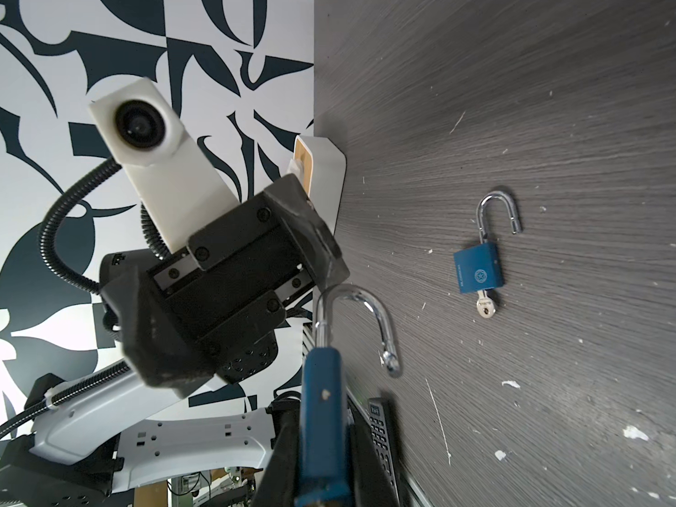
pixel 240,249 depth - 6.7 inches
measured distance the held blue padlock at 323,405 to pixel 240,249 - 4.4 inches
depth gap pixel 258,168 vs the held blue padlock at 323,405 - 24.6 inches
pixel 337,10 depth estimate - 20.9 inches
